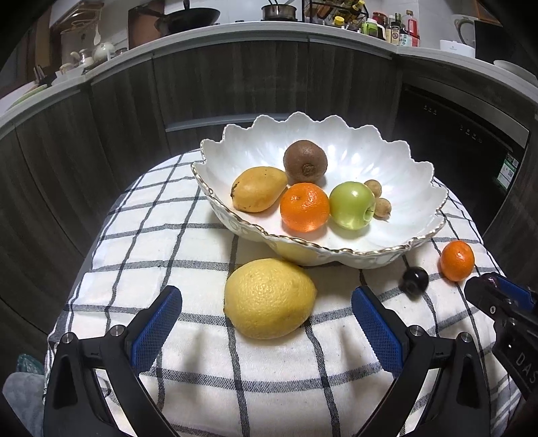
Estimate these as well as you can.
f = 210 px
[INFO] the lemon near x=269, y=294 measured width: 5.5 centimetres
[INFO] more distant: the white bowl near x=359, y=155 or the checked cloth near x=320, y=380: the white bowl
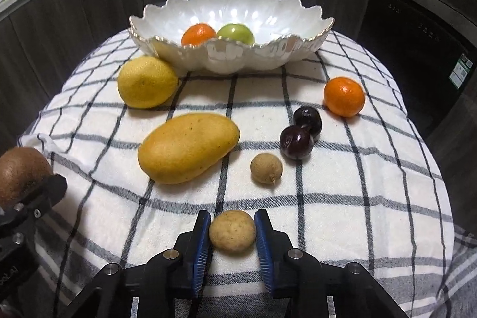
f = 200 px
[INFO] more distant: the small round tan fruit near x=233, y=231 or the mango near x=187, y=144: the mango
